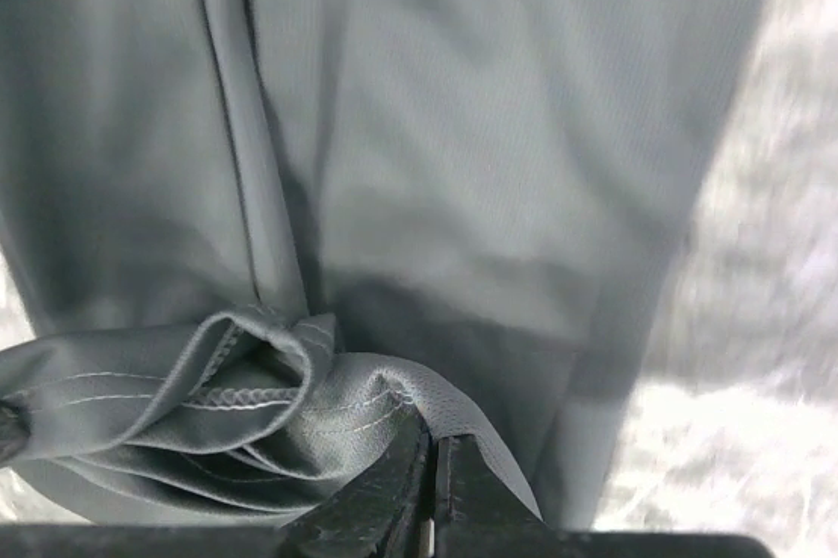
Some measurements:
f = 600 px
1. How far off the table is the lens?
15.8 cm
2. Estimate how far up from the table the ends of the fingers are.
3.8 cm
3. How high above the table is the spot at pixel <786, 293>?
0.0 cm
